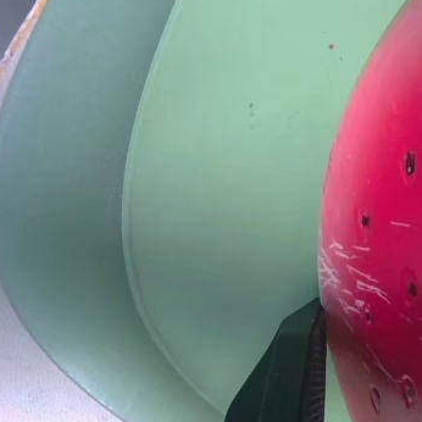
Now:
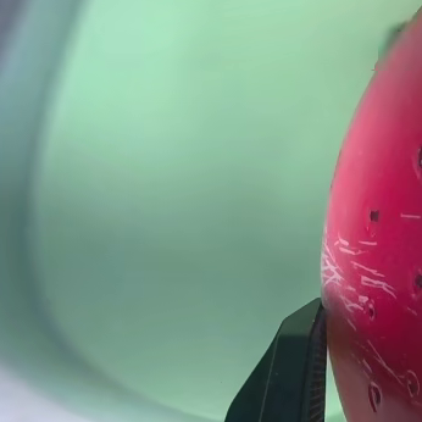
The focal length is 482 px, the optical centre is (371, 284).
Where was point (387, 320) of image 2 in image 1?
on the gripper
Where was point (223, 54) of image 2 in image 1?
out of view
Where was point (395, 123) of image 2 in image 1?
moved
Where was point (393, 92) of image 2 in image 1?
moved
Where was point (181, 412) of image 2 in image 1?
out of view
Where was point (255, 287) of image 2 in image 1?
hidden
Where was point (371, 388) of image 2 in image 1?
on the gripper
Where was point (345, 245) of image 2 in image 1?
moved
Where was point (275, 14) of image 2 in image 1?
out of view
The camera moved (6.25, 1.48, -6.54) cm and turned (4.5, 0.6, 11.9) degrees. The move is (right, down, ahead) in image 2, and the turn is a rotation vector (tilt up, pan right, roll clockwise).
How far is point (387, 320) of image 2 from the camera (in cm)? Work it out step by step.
In image 1: it moves with the camera, so can't triangulate
Estimated depth ≈ 10.0 cm
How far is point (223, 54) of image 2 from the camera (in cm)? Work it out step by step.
In image 1: out of view, so can't triangulate
Estimated depth ≈ 19.8 cm
